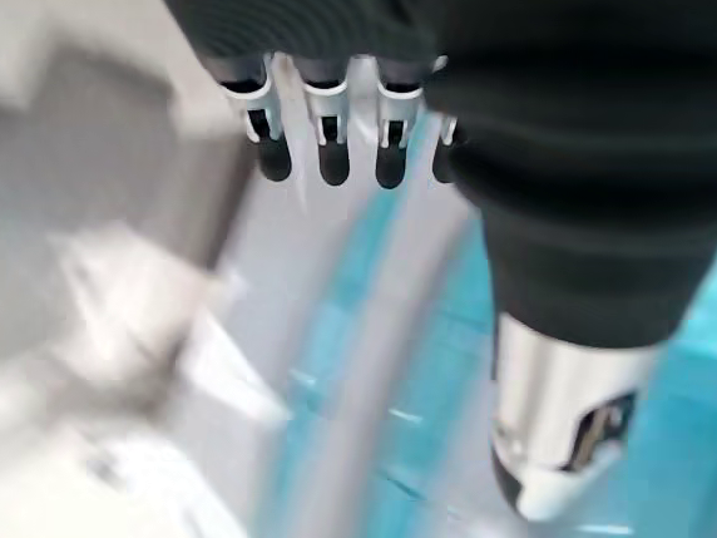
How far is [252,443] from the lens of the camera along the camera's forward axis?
1.042 feet

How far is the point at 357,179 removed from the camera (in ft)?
1.152

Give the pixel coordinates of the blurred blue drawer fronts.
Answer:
(392,394)

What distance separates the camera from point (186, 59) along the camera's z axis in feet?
1.750

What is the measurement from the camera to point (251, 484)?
0.983 feet
